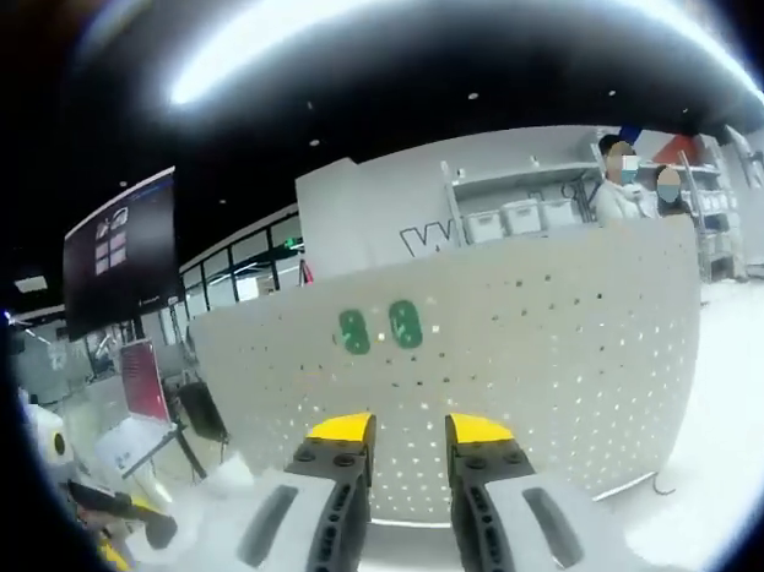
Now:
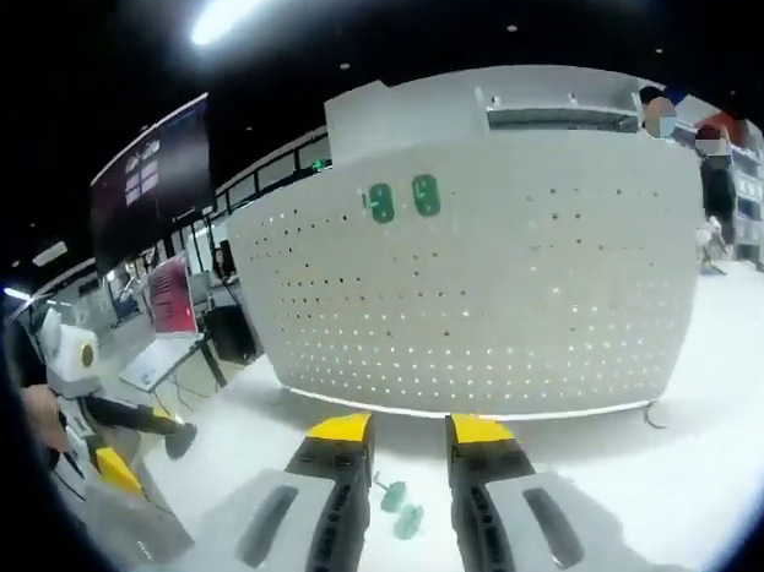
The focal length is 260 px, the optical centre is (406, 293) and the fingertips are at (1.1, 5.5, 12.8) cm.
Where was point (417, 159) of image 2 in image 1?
[393, 283]
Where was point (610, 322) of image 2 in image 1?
[615, 403]
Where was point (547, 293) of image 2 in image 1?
[544, 393]
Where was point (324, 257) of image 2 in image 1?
[295, 382]
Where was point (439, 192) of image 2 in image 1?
[420, 323]
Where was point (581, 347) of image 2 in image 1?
[587, 433]
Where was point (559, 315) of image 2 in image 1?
[561, 408]
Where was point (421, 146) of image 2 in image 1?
[396, 264]
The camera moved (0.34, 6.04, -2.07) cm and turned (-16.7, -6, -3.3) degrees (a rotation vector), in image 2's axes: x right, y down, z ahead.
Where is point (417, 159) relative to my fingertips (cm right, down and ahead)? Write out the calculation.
Same point in image 1: (393, 283)
Lens distortion: too large to triangulate
Depth ≈ 24.2 cm
Right of the camera ≈ 1.2 cm
Down from the camera ≈ -13.8 cm
Offset = (right, down, depth) − fingertips = (1.2, -13.8, 24.2) − (1.1, 5.5, 12.8) = (0.1, -19.3, 11.4) cm
Would closing now pinch that exact spot? no
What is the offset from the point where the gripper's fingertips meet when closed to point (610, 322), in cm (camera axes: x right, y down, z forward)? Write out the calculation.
Same point in image 1: (615, 403)
Lens distortion: too large to triangulate
Depth ≈ 23.2 cm
Right of the camera ≈ 23.6 cm
Down from the camera ≈ 3.4 cm
Offset = (right, down, depth) − fingertips = (23.6, 3.4, 23.2) − (1.1, 5.5, 12.8) = (22.5, -2.1, 10.4) cm
Would closing now pinch that exact spot? no
